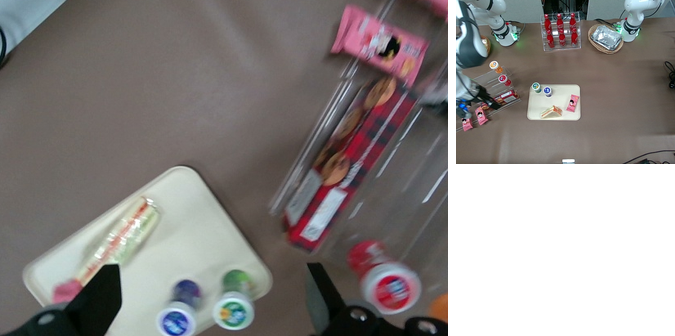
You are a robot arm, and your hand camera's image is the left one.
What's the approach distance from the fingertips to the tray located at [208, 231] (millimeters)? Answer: 364 millimeters
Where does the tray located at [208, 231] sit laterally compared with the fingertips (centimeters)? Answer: left 4 centimeters
